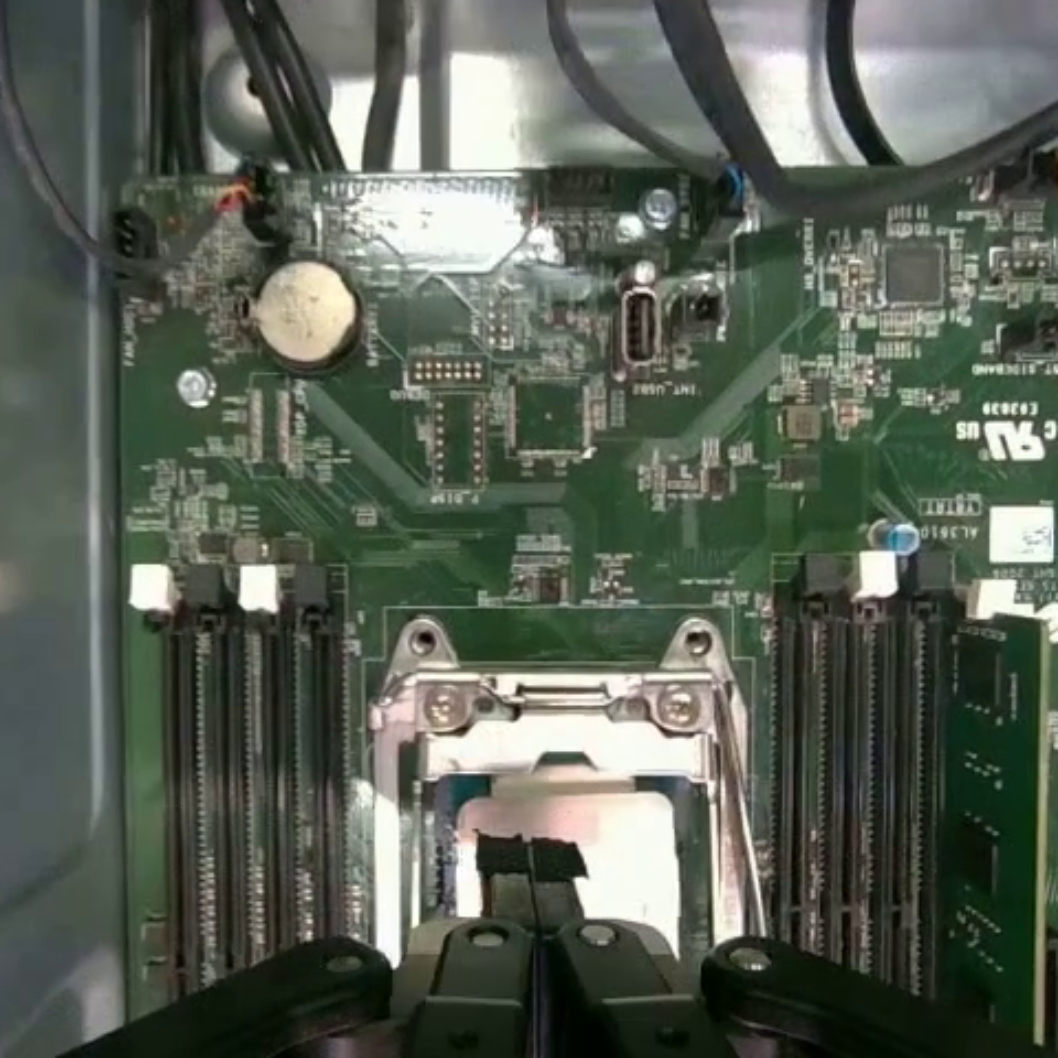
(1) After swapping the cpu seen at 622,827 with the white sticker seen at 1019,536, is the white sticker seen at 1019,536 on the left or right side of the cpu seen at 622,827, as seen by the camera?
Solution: left
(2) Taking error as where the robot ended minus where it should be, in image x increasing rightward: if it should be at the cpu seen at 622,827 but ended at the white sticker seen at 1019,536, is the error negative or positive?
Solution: positive
